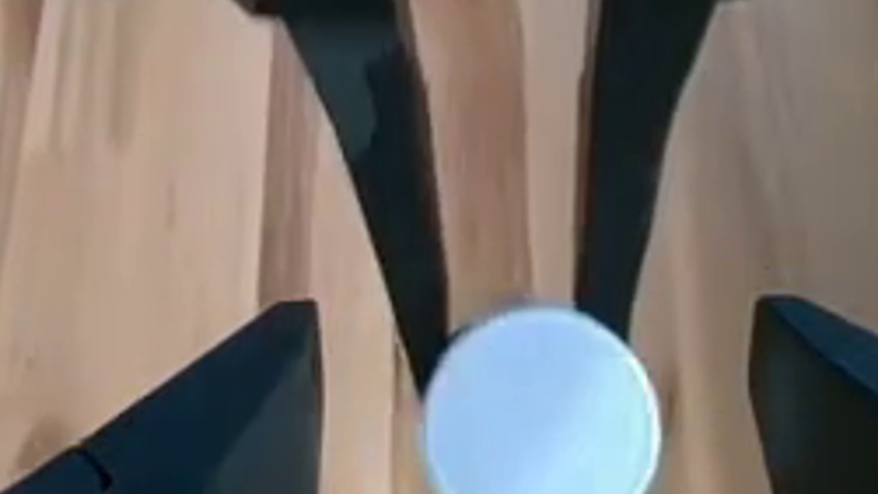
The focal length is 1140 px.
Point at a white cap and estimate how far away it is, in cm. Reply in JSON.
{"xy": [540, 415], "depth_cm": 12.1}
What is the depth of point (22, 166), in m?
0.39
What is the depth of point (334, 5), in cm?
16.3
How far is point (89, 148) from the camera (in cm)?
39.3
